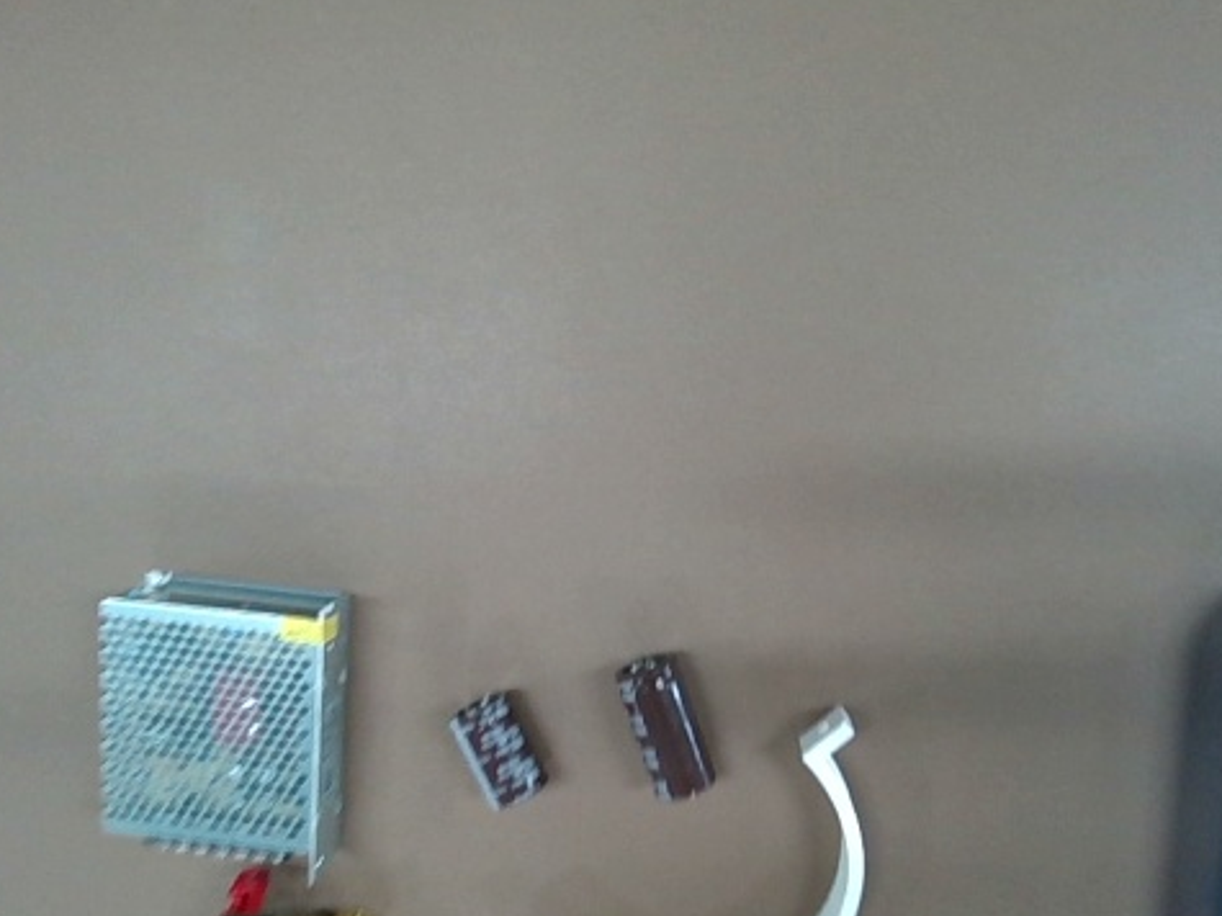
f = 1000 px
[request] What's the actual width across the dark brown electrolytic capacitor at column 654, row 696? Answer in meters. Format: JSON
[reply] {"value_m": 0.029}
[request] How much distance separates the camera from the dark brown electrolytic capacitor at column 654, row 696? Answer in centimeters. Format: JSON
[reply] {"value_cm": 44.5}
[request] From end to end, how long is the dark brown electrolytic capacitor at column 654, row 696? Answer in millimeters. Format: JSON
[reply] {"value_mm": 65}
